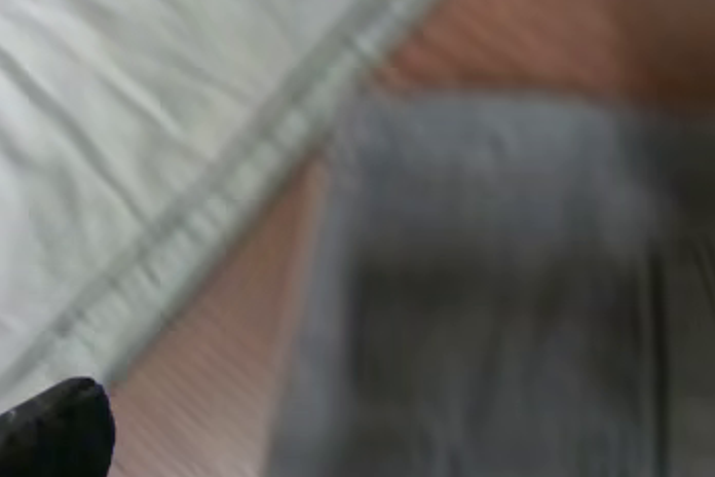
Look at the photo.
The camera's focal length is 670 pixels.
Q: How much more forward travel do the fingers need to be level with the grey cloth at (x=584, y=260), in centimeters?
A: About 11.3 centimeters
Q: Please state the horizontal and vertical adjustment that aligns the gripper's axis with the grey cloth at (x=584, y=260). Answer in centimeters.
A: Right by 5.1 centimeters; down by 4.8 centimeters
